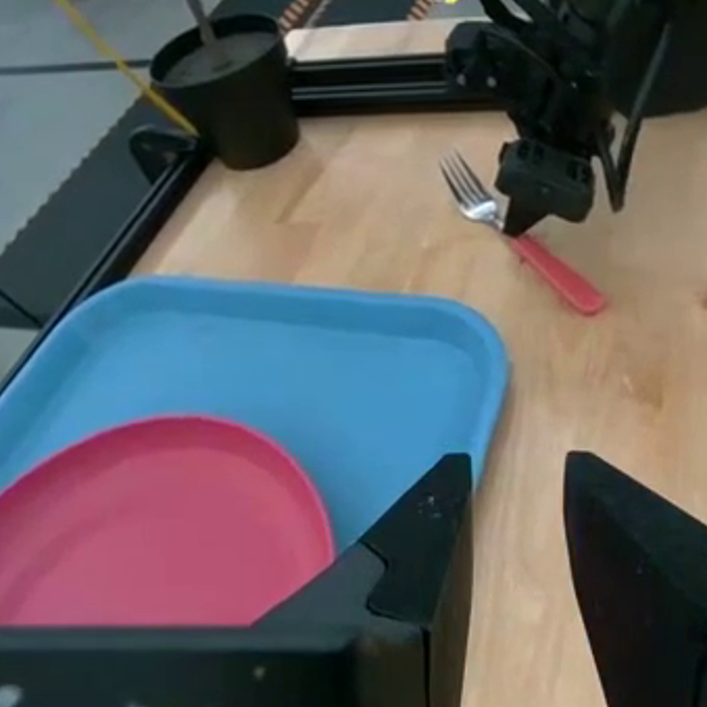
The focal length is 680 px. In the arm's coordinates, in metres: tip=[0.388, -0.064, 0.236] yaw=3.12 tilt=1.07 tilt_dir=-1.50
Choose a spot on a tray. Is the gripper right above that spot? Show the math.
Tray: at (359, 374)
Spot straight below the gripper: below the picture
Gap right in the picture ≈ -0.114 m
Gap up in the picture ≈ 0.236 m
Picture right, in the arm's axes = (cos(yaw), sin(yaw)) = (cos(3.12), sin(3.12)) = (-1.000, 0.022)
Picture up, in the arm's axes = (-sin(yaw), cos(yaw)) = (-0.022, -1.000)
Move = gap right * picture right + gap up * picture up = -0.114 * (-1.000, 0.022) + 0.236 * (-0.022, -1.000) = (0.109, -0.239) m
Goal = tip + move = (0.388, -0.064) + (0.109, -0.239) = (0.497, -0.303) m
Length of the move = sqrt(0.109^2 + (-0.239)^2) = 0.263 m
Lined up (within 0.02 m)? 0.263 >= 0.02, so no
